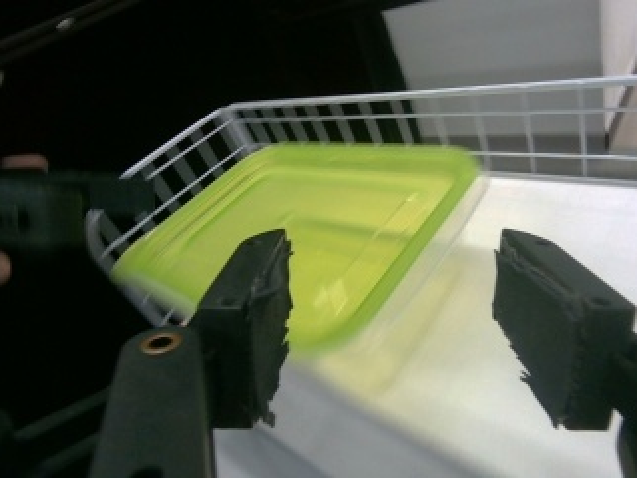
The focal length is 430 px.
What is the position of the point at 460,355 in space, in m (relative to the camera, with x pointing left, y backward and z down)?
(-0.125, -0.371, 0.102)

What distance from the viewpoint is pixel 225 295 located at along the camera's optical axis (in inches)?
3.09

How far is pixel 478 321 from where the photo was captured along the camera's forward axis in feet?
1.276

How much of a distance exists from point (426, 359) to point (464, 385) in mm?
43

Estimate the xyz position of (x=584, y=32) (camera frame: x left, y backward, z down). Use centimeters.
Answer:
(-43.8, -67.4, -34.1)

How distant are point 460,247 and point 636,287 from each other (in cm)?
17.0

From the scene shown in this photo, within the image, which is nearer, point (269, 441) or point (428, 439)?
point (428, 439)

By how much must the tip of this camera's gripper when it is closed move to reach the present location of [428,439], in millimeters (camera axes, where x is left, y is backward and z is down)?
(-68, -219, 150)

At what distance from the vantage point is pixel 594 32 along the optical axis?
66.7 centimetres

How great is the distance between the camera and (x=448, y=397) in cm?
34.7

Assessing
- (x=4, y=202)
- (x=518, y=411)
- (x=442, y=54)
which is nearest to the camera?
(x=4, y=202)

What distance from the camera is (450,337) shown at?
38.9 cm

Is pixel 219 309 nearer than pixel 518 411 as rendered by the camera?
Yes

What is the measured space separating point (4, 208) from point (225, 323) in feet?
0.668

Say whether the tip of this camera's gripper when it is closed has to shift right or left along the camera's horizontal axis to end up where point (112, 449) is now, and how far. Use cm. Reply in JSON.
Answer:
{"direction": "left", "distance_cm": 4.2}

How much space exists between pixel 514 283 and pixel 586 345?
0.078ft

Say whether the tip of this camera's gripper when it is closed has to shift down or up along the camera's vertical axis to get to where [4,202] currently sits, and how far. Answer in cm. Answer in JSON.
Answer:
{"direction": "up", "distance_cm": 2.4}

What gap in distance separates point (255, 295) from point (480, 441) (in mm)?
301

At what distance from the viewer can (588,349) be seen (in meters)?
0.070

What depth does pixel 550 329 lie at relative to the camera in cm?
7.8

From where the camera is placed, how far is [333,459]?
0.354m

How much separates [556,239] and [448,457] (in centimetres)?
24.7

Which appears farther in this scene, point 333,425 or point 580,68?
point 580,68

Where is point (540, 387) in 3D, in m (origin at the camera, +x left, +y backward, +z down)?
(-0.045, -0.084, 0.030)

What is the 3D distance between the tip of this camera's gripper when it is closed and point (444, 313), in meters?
0.325

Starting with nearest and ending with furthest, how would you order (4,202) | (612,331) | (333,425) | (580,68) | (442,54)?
(612,331), (4,202), (333,425), (580,68), (442,54)

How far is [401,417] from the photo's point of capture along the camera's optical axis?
35.3 cm
